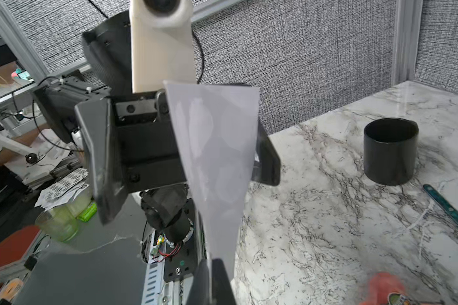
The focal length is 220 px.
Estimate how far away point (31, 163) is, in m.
1.262
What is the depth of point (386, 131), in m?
0.456
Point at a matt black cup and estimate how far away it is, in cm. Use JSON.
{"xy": [390, 135], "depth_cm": 45.4}
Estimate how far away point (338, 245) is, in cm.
38.6
